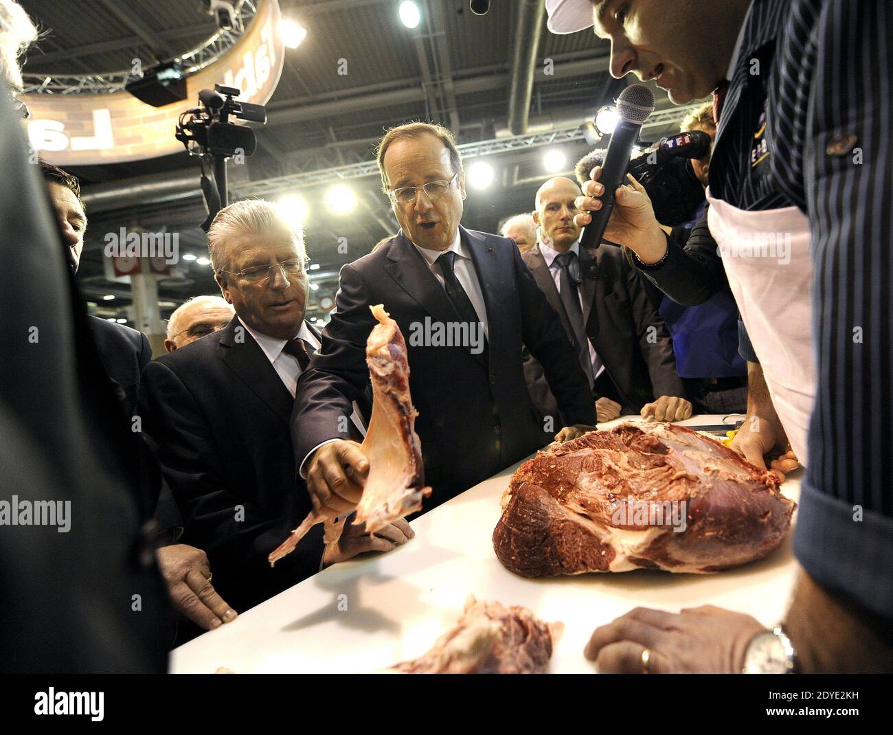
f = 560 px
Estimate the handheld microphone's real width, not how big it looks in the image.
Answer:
Approximately 1.6 inches
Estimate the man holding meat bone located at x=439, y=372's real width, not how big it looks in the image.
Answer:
Approximately 19.0 inches
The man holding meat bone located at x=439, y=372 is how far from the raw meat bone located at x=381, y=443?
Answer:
Approximately 11.8 inches
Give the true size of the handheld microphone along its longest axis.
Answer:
Approximately 11.8 inches
